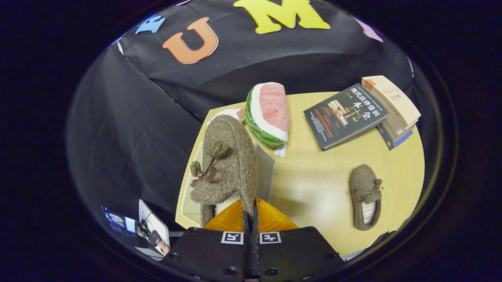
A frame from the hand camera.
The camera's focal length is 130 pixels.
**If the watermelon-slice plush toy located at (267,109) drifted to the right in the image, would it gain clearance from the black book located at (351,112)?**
No

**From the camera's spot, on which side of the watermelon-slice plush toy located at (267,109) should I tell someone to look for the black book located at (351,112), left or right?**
Right

